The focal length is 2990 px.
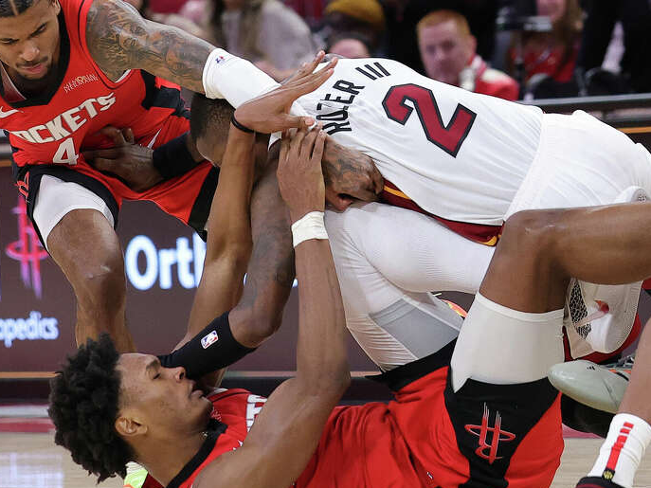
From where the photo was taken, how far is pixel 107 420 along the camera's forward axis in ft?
21.0

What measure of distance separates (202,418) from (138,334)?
7.83 metres

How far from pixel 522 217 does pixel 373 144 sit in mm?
925

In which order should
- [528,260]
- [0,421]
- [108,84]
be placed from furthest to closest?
[0,421], [108,84], [528,260]

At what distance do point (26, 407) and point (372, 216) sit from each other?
8605mm

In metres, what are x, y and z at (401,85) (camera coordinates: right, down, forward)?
(0.19, -0.39, 7.36)

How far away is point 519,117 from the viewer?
7.35 meters

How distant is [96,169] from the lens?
9133 millimetres

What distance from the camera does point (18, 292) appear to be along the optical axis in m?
15.1

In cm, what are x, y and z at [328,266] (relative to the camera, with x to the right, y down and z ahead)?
(1, 5, 661)

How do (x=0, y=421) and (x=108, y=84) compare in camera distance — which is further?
(x=0, y=421)

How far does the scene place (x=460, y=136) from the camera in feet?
23.5

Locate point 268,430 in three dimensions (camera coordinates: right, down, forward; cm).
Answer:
(-12, 39, 627)

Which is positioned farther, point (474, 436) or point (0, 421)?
point (0, 421)

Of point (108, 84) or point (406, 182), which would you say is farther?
point (108, 84)

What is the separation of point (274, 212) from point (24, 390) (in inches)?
320

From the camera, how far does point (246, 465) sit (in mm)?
6248

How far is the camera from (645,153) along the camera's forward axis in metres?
7.48

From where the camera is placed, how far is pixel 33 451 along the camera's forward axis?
11.8 metres

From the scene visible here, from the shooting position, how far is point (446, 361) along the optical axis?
676 cm

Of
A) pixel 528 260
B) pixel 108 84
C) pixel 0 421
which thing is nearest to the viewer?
pixel 528 260

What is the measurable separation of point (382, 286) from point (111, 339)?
2.27 ft

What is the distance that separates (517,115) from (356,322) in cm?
80
